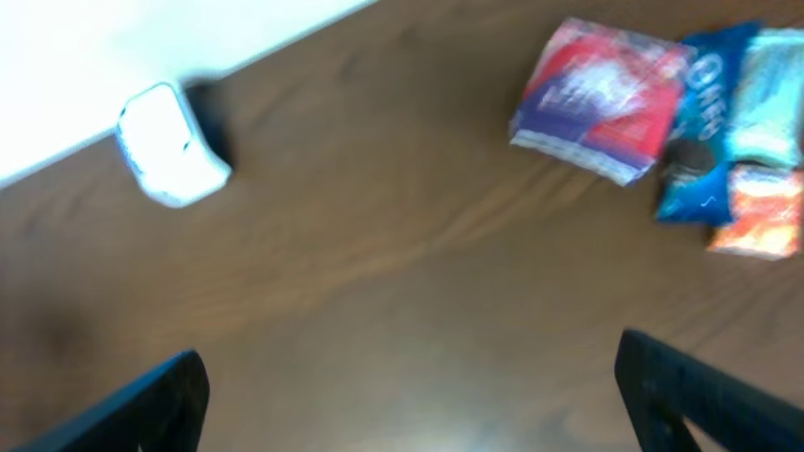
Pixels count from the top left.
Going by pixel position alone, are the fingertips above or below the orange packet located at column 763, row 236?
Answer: In the frame, the fingertips are below the orange packet located at column 763, row 236.
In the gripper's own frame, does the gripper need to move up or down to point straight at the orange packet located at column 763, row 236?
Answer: Shift down.
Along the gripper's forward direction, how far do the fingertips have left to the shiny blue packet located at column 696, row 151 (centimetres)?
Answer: 29.8 centimetres ahead.
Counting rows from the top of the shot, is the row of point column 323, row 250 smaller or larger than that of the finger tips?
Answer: The row number is smaller for point column 323, row 250.
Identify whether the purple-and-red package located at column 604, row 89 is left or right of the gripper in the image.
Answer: Right, no doubt.
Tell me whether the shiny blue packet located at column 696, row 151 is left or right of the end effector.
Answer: Confirmed: right.
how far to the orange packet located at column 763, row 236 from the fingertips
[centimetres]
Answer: The orange packet located at column 763, row 236 is 41.1 centimetres away.
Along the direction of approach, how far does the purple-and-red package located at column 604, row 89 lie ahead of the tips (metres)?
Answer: About 0.327 metres.
